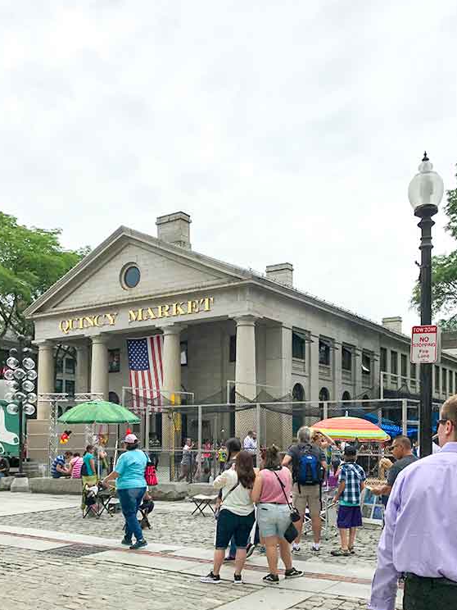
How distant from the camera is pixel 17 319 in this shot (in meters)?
48.6

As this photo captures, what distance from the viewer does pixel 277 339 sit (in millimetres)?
39387

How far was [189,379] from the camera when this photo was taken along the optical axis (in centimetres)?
4360

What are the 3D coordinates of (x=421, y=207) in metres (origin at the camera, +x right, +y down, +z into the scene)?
(2.59, -1.30, 9.82)

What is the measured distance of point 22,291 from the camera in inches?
1752

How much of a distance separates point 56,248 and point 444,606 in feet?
156

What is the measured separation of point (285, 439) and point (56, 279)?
24.3 m

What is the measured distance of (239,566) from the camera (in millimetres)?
8881

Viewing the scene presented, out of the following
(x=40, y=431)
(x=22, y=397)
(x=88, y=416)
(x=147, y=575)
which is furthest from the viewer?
(x=40, y=431)

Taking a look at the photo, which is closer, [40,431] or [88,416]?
[88,416]

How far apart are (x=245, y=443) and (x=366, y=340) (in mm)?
26318

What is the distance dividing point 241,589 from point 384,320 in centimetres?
5694

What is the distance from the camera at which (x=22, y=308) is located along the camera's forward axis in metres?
48.1

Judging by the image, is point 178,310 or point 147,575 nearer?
point 147,575

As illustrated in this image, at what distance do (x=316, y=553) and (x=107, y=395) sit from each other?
34.2m

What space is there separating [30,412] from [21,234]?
76.0 ft

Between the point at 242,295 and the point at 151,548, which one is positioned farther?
the point at 242,295

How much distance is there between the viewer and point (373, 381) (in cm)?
4952

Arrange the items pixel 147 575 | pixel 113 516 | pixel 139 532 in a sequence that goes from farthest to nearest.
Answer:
pixel 113 516
pixel 139 532
pixel 147 575

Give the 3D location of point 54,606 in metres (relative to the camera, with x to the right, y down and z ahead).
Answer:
(-1.84, 3.19, 7.72)

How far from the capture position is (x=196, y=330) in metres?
43.4

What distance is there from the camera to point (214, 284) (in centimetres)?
3772

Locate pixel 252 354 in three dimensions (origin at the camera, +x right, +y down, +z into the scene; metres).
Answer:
(1.19, 2.45, 36.13)
